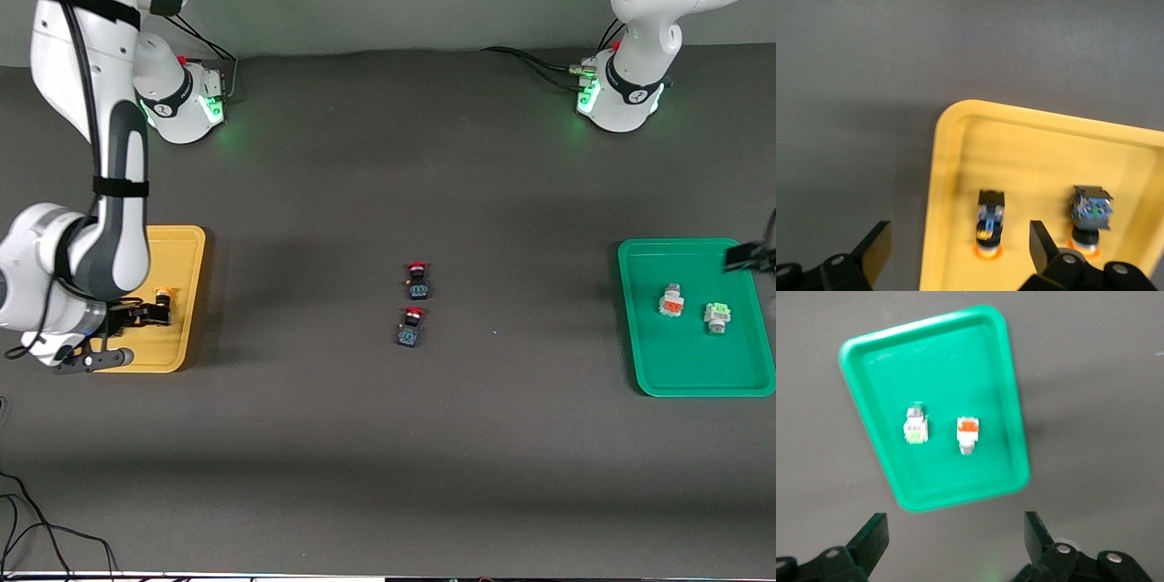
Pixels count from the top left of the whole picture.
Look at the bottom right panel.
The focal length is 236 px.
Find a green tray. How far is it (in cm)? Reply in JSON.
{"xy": [1003, 370], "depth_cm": 38.2}
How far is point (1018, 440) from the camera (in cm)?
42.5
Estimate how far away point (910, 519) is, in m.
0.51
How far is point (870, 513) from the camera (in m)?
0.50
